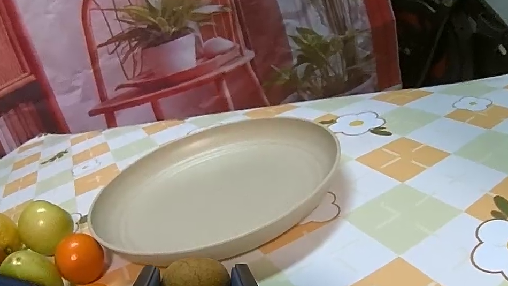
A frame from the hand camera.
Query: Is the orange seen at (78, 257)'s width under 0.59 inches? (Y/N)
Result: N
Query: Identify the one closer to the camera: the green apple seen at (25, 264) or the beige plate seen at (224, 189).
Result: the green apple
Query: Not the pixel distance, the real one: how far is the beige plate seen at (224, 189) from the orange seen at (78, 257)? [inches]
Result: 4.9 inches
